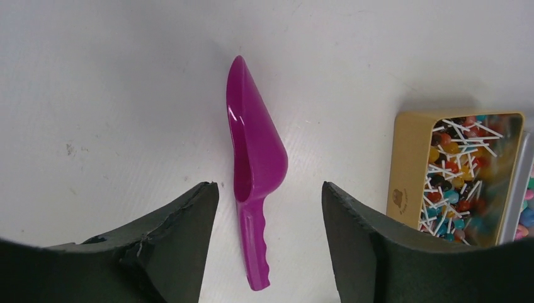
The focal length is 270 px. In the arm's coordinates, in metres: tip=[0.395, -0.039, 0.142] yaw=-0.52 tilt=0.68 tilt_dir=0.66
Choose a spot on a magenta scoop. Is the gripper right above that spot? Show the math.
Magenta scoop: at (260, 154)
Going straight down, the gripper lands at: (245, 157)
Offset right in the picture: about 0.012 m
Offset up in the picture: about 0.002 m
Picture right, in the arm's axes = (cos(yaw), sin(yaw)) = (cos(-0.52), sin(-0.52)) = (0.868, -0.497)
Picture up, in the arm's axes = (-sin(yaw), cos(yaw)) = (0.497, 0.868)
Move = offset right * picture right + offset up * picture up = 0.012 * (0.868, -0.497) + 0.002 * (0.497, 0.868) = (0.011, -0.004) m
Goal = tip + move = (0.395, -0.039) + (0.011, -0.004) = (0.406, -0.043) m
Distance to move = sqrt(0.011^2 + (-0.004)^2) = 0.012 m
Lined up (within 0.02 m)? 0.012 < 0.02, so yes
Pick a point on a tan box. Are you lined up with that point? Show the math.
Tan box: at (414, 122)
Going straight down, the gripper lands at: (245, 157)
Offset right in the picture: about 0.172 m
Offset up in the picture: about 0.018 m
Picture right, in the arm's axes = (cos(yaw), sin(yaw)) = (cos(-0.52), sin(-0.52)) = (0.868, -0.497)
Picture up, in the arm's axes = (-sin(yaw), cos(yaw)) = (0.497, 0.868)
Move = offset right * picture right + offset up * picture up = 0.172 * (0.868, -0.497) + 0.018 * (0.497, 0.868) = (0.158, -0.070) m
Goal = tip + move = (0.395, -0.039) + (0.158, -0.070) = (0.553, -0.109) m
Distance to move = sqrt(0.158^2 + (-0.070)^2) = 0.173 m
Lined up (within 0.02 m)? 0.173 >= 0.02, so no
